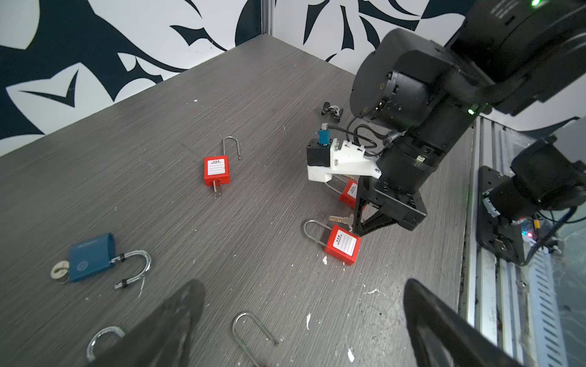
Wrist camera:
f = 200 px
Query: If the photo were rotated 90 degrees counterclockwise, would the open-shackled padlock at pixel 92,255 appear below or above the key at pixel 342,219?
(A) above
(B) below
Result: B
Query: If the camera image were accidentally flipped horizontally once, which side of the gripper would the key at pixel 342,219 be on, left or right?
(A) left
(B) right
Result: A
